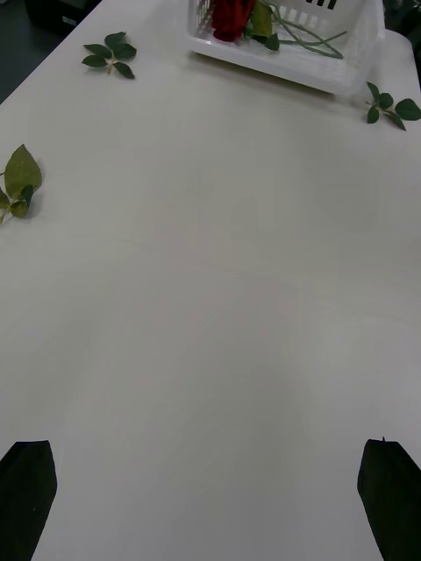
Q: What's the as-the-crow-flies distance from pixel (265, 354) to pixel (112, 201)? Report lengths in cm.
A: ~28.0 cm
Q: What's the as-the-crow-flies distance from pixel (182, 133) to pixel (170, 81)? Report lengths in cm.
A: ~14.2 cm
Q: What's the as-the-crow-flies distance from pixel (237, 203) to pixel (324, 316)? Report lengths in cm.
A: ~19.8 cm
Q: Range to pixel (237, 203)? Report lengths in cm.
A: ~49.5 cm
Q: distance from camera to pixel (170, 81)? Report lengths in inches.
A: ~24.3 in
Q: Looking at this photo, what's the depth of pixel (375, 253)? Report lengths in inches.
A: ~19.3 in
